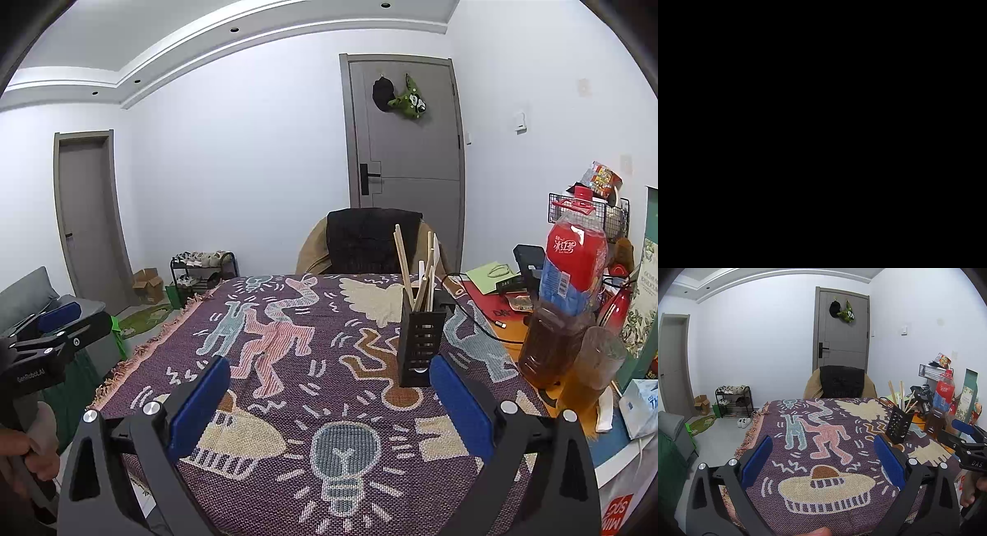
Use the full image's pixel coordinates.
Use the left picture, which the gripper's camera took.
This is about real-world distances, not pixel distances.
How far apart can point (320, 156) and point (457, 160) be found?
102.0 centimetres

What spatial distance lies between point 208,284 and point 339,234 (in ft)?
5.296

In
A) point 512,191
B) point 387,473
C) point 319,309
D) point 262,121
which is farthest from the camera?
point 262,121

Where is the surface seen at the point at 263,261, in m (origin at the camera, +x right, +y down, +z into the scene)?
(-0.542, -0.180, 2.067)

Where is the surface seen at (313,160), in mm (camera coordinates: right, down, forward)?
(-107, -894, 1704)

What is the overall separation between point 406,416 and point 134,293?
118.99 inches

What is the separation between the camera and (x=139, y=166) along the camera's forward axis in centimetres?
183.3

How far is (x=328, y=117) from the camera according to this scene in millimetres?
1559

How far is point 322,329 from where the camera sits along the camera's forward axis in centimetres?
47.8

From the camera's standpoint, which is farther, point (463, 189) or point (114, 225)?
point (114, 225)

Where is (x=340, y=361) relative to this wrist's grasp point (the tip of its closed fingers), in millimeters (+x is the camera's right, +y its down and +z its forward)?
(19, 88, 258)

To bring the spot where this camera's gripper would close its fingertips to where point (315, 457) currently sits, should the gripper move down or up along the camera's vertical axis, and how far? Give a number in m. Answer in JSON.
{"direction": "down", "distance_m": 0.156}

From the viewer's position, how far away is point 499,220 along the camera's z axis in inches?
44.67

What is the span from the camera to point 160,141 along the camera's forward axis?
1.718m

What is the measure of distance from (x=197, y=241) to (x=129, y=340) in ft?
3.644

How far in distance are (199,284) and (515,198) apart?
241.4 centimetres

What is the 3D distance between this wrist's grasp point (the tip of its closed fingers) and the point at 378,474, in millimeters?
186

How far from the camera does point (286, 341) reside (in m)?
0.444

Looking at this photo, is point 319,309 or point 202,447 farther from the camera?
point 319,309

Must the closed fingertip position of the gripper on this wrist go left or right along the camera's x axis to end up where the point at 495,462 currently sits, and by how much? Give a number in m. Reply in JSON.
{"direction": "right", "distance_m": 0.043}

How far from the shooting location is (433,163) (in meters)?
1.587

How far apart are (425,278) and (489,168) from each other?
1382mm

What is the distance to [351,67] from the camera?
136.1cm

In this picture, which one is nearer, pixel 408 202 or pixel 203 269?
pixel 408 202

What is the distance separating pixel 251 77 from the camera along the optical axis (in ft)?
4.785

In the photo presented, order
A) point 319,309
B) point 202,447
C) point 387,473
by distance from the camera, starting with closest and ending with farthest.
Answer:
point 387,473 < point 202,447 < point 319,309

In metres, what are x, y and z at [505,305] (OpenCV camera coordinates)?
(0.427, 0.054, 0.498)
